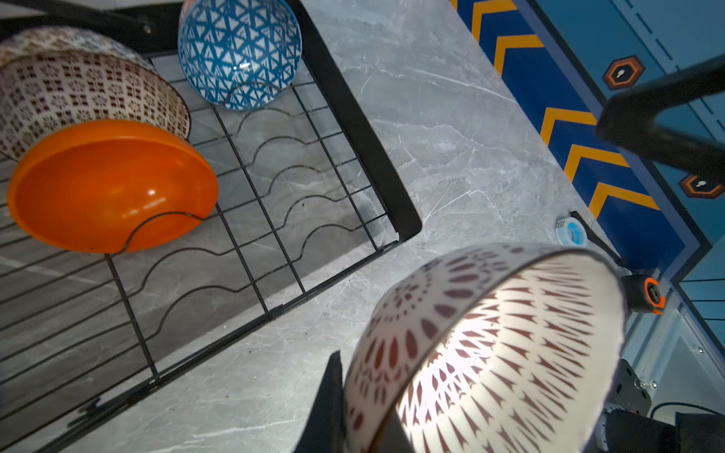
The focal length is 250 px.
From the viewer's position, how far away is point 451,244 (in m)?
0.346

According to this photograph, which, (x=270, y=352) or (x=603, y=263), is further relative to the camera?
(x=270, y=352)

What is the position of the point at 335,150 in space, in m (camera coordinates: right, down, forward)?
(-0.023, -0.084, 0.321)

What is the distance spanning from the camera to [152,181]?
0.209m

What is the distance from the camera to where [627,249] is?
497mm

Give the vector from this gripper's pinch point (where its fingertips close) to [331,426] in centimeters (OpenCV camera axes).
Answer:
(-0.4, -0.5, -3.3)

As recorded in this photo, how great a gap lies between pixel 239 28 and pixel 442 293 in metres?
0.322

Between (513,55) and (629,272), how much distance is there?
0.430m

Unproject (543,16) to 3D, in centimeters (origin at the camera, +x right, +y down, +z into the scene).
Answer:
(33.6, -33.7, 44.6)

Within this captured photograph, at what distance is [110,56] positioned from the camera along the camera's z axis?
163mm

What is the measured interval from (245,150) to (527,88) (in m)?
0.553

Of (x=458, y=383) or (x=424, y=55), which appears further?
(x=424, y=55)

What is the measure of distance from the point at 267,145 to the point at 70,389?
26.0cm

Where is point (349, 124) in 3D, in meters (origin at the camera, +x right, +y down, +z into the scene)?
(-0.005, -0.105, 0.292)

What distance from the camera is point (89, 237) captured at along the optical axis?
192mm

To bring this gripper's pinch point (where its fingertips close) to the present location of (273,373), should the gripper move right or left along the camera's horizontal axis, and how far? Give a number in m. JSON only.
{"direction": "left", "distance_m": 0.076}

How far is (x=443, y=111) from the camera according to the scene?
40.7 centimetres

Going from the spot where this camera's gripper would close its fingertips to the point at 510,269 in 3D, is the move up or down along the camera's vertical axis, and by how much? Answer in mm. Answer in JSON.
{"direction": "up", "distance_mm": 39}

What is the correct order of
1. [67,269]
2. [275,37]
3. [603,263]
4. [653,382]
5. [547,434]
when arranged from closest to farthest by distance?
[603,263], [547,434], [67,269], [275,37], [653,382]

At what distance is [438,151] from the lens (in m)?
0.381

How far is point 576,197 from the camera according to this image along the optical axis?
0.455 meters

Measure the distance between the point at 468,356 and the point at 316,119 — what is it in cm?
28.6

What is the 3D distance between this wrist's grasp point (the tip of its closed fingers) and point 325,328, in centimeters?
18.5

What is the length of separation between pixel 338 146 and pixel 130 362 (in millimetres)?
284

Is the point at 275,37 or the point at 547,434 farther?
the point at 275,37

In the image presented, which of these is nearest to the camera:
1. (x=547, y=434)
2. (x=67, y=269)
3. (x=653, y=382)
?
(x=547, y=434)

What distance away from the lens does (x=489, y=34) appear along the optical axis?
1.715 feet
